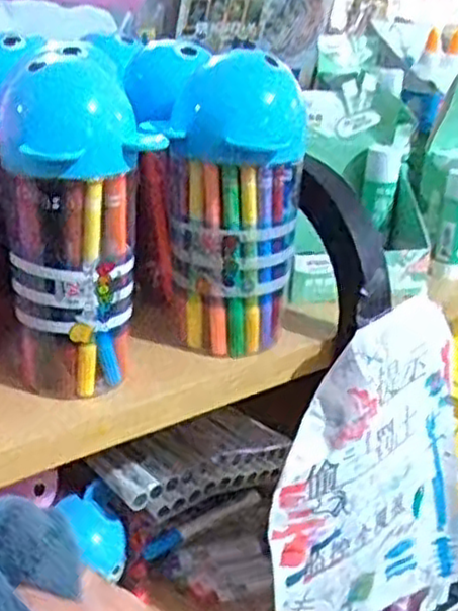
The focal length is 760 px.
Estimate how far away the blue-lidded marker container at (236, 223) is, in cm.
51.6
